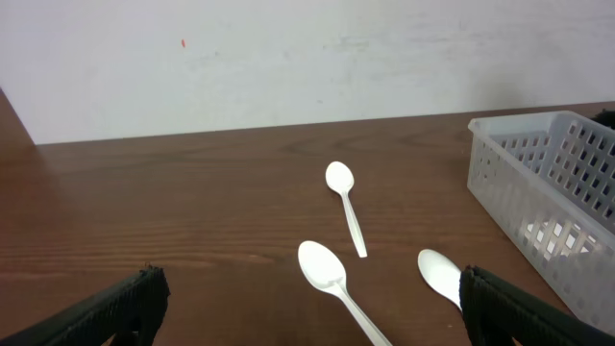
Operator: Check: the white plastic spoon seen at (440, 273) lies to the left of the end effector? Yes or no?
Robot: no
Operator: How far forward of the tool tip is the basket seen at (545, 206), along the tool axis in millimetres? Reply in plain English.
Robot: Approx. 153 millimeters.
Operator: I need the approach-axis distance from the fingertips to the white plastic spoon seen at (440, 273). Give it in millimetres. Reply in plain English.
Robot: 147 millimeters from the fingertips.
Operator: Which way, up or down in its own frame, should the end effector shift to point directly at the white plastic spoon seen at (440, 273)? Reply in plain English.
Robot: Go down.
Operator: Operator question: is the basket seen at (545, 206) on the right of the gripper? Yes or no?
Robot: yes
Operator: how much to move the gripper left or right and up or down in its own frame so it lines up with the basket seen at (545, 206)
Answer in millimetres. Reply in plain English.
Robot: The gripper should go 200 millimeters to the right and 68 millimeters down.
